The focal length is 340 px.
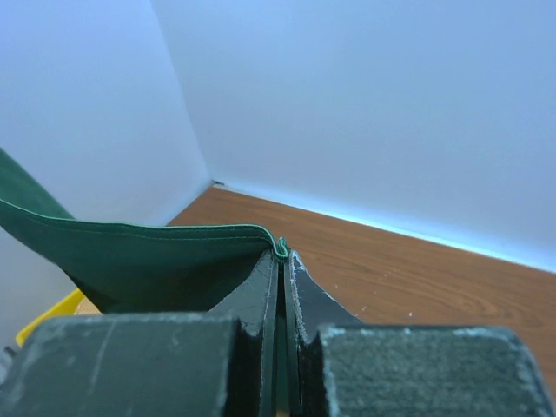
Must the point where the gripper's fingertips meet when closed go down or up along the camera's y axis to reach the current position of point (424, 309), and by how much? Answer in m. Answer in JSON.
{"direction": "down", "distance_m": 0.178}

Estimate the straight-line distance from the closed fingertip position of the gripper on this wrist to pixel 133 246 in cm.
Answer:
7.5

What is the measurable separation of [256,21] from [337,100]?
0.824 ft

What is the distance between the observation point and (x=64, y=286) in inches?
34.33

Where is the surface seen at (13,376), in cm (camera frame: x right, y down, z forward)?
(-2.5, 1.5, 3.1)

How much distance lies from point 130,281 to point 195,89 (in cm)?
91.6

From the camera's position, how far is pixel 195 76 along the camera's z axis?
95.5cm

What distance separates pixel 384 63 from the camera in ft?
2.20

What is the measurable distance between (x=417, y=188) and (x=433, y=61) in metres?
0.29

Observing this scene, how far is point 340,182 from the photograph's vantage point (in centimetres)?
91.8

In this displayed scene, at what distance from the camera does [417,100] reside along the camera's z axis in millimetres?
679

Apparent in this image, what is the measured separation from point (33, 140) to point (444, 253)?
3.147ft

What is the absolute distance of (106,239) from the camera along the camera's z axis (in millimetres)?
166

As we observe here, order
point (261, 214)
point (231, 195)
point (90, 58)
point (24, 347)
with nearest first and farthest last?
point (24, 347) < point (90, 58) < point (261, 214) < point (231, 195)

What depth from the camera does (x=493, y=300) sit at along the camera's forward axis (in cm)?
68.5

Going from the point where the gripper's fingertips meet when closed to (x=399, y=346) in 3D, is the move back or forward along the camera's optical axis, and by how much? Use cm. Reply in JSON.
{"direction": "back", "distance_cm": 11.7}

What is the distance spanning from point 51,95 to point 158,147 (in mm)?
309

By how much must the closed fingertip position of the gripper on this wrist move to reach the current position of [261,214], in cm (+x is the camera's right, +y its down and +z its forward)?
(-6.7, -1.7, 87.2)

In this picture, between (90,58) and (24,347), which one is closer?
(24,347)

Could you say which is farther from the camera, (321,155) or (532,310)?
(321,155)

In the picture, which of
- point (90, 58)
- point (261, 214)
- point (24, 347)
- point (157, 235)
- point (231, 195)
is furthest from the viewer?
point (231, 195)

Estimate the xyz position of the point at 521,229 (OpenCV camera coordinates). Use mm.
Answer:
(514, 34, 734)

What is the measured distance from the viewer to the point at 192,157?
1.14 m

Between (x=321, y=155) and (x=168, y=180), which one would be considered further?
(x=168, y=180)

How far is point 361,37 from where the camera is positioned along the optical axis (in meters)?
0.66

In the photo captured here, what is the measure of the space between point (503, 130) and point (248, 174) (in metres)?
0.70

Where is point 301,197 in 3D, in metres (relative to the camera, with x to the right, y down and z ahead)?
(0.048, -0.049, 1.033)
